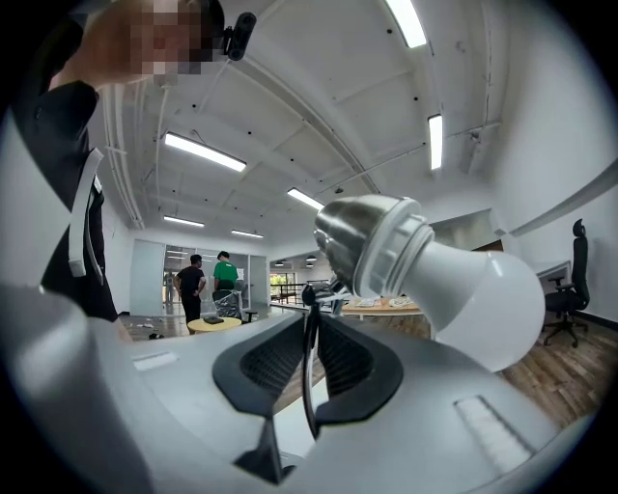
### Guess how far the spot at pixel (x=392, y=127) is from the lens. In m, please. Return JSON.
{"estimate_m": 1.93}

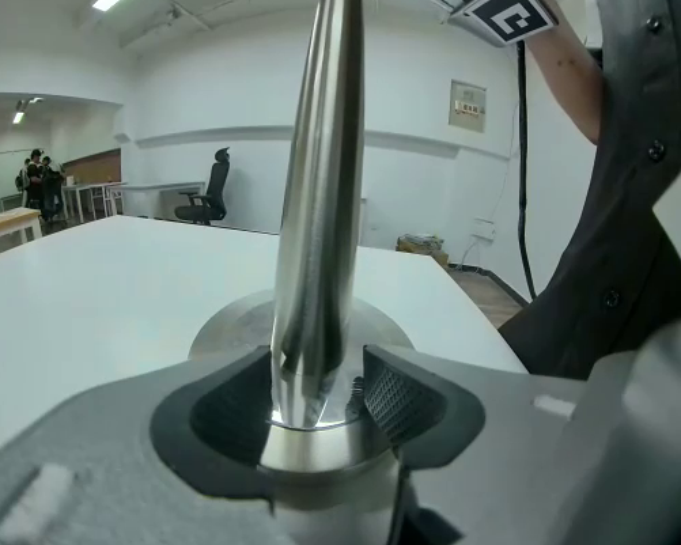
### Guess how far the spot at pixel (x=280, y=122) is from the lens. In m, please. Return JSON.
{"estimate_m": 1.91}

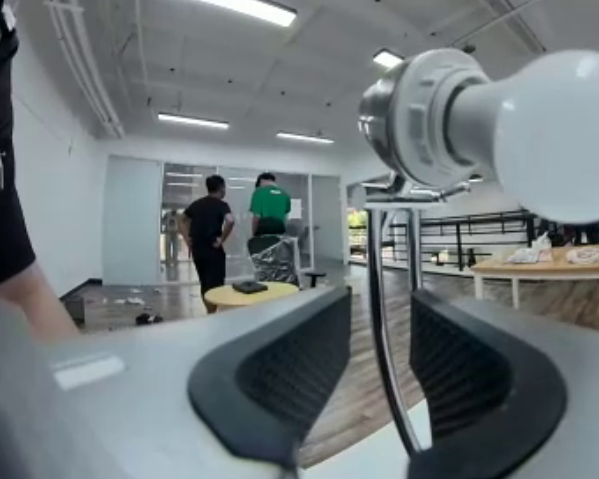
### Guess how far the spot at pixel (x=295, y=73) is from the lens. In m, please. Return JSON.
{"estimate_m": 4.02}

